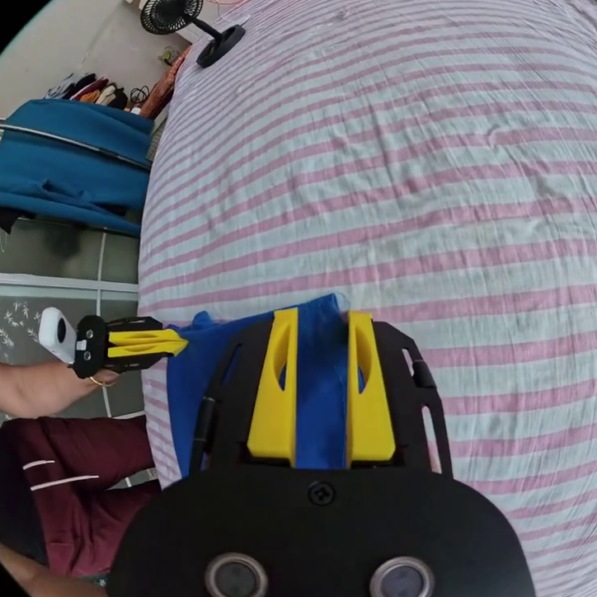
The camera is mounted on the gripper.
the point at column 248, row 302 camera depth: 28.1 centimeters
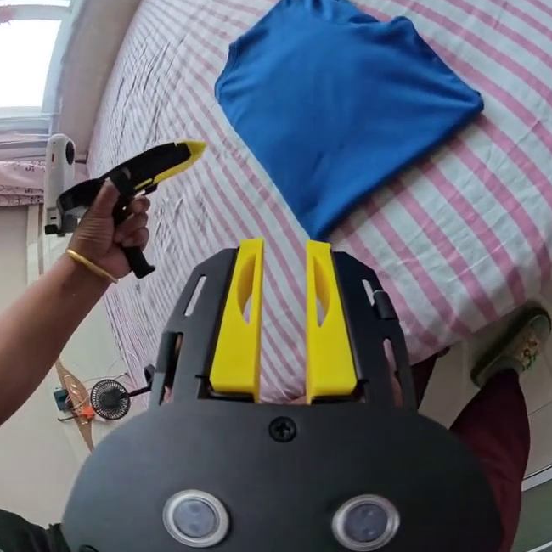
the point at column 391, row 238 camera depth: 24.7 centimeters
